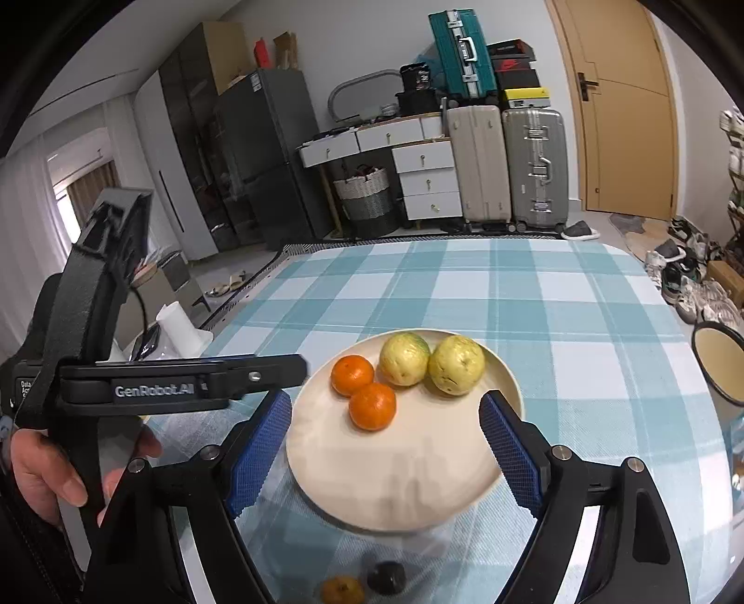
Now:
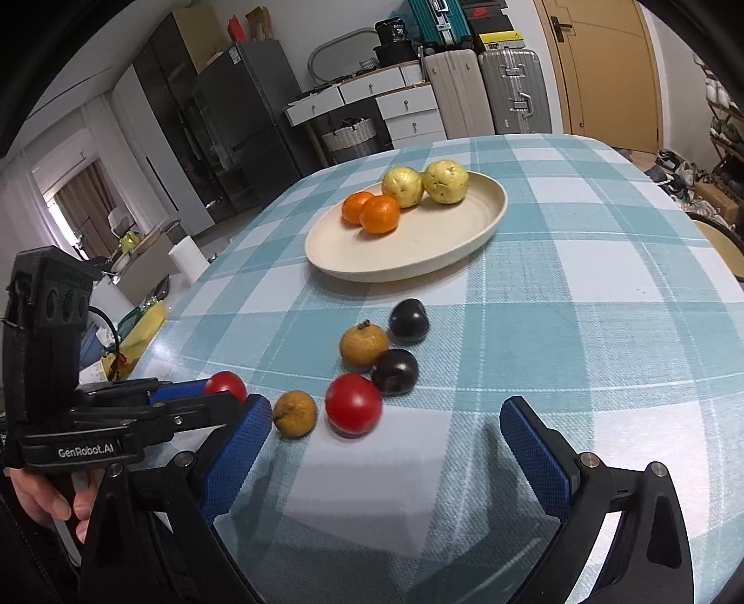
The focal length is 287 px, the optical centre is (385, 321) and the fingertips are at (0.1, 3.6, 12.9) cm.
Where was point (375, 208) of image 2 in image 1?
[369, 406]
